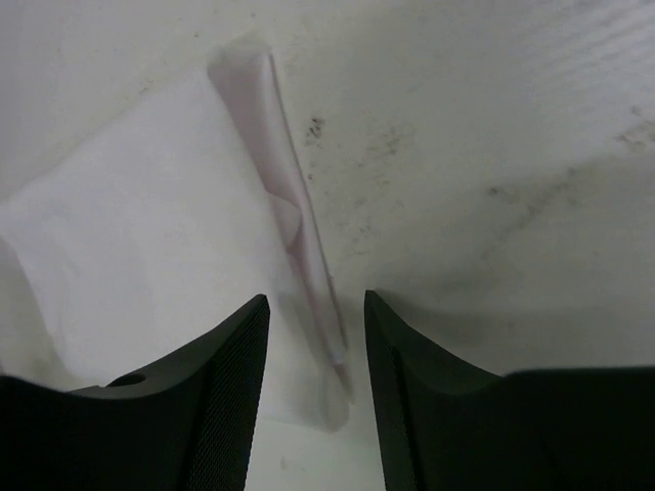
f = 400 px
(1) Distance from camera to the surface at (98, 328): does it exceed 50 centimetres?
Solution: No.
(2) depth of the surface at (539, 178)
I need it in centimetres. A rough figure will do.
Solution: 11 centimetres.
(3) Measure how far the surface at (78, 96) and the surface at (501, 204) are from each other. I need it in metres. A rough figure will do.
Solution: 0.27 metres.
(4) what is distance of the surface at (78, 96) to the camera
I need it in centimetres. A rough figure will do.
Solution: 26 centimetres.
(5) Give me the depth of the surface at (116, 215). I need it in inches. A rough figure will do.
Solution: 10 inches.
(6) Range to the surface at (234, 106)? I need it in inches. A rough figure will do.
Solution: 7 inches.
